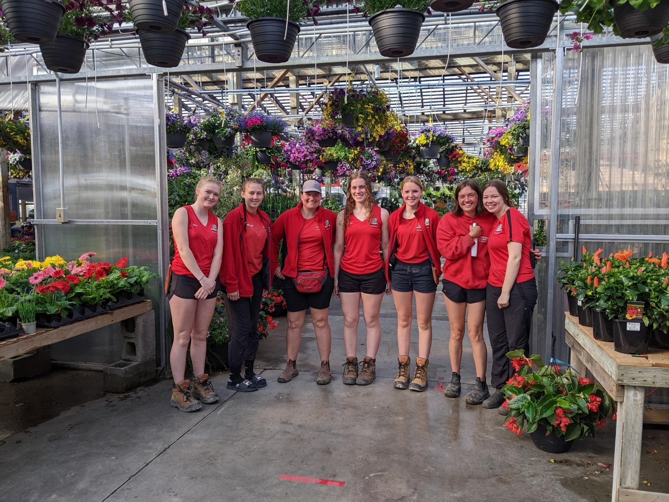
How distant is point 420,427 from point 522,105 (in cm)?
904

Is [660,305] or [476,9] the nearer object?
[660,305]

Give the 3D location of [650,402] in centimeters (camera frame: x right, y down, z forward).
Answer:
(222, 107, 363)

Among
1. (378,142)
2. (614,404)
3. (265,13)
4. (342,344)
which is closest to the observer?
(614,404)

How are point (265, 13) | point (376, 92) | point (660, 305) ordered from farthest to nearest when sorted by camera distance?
point (376, 92), point (265, 13), point (660, 305)

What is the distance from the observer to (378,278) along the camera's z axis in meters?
3.86

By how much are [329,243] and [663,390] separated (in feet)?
8.43

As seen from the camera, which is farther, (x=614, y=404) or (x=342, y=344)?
(x=342, y=344)

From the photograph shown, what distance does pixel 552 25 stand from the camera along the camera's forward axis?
3855 millimetres

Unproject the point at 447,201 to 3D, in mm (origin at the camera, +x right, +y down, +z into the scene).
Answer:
(2663, -1180, 12172)

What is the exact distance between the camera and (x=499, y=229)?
340 centimetres

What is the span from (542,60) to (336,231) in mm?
2014

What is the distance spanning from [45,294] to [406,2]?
10.1 feet

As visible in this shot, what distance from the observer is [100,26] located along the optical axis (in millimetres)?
3918

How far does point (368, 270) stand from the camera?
3.85 m

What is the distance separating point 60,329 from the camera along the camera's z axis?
3.45 metres

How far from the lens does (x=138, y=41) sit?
4.93m

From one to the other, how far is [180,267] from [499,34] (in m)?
2.97

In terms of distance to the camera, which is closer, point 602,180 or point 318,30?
point 602,180

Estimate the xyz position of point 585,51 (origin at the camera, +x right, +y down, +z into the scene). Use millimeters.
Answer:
(1827, -1450, 3754)

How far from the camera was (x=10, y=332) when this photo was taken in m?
3.13

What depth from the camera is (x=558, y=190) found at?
3855mm

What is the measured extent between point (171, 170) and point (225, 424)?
5.47m
